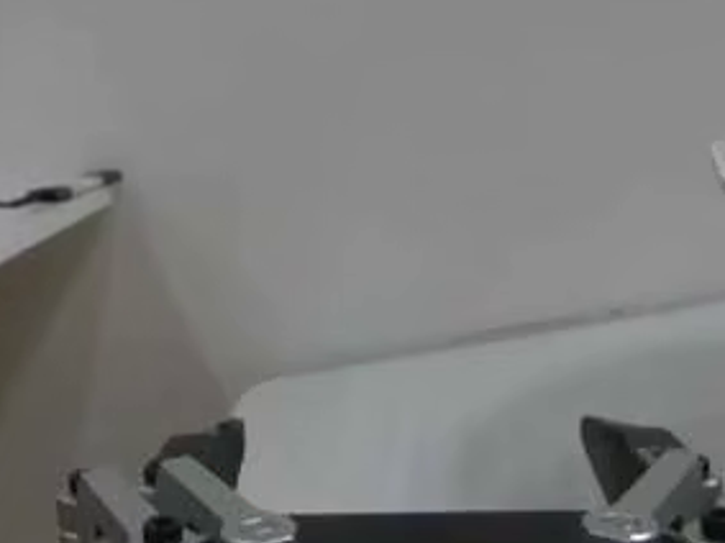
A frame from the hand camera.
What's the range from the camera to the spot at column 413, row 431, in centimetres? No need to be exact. About 64 centimetres from the camera.
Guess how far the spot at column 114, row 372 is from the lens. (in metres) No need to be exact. Roughly 0.86 metres from the viewpoint.
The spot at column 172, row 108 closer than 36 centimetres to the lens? No
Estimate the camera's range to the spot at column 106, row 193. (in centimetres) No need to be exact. The spot at column 106, row 193 sits about 74 centimetres away.
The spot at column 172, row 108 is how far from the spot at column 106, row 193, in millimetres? I'd say 97 millimetres.
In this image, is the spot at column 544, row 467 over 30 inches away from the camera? No
